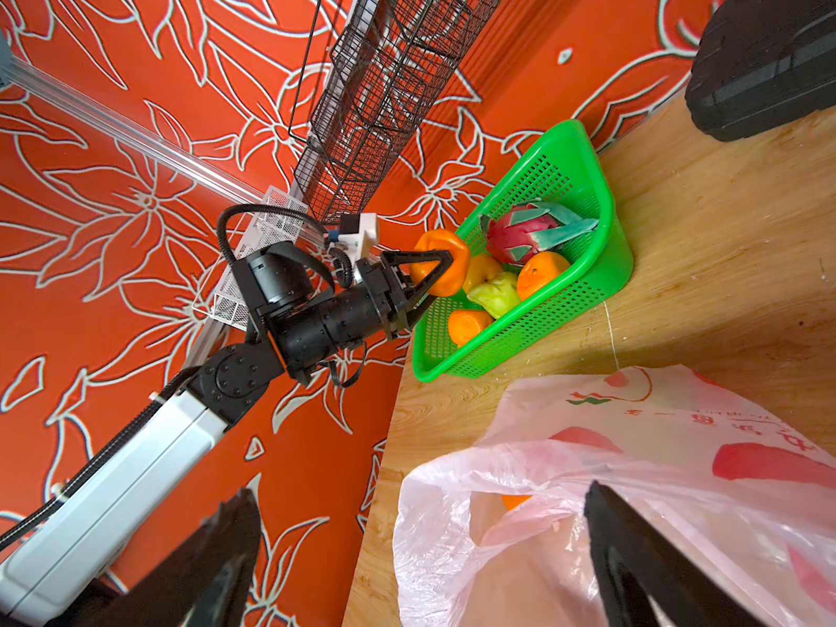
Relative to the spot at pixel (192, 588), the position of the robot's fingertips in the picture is higher.
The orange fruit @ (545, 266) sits 46.0 cm from the camera.
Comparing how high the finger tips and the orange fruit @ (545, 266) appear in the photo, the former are lower.
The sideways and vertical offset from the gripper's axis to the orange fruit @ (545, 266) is 16.4 cm to the right and 7.9 cm down.
